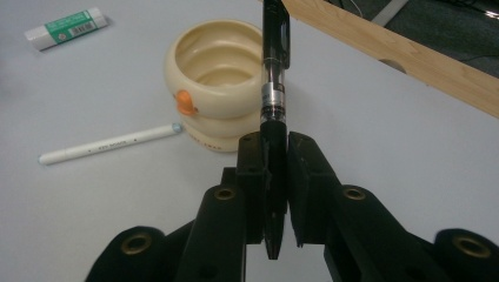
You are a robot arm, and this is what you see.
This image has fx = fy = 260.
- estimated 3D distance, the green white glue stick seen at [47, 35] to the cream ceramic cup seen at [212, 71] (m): 0.24
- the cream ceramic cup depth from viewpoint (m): 0.28
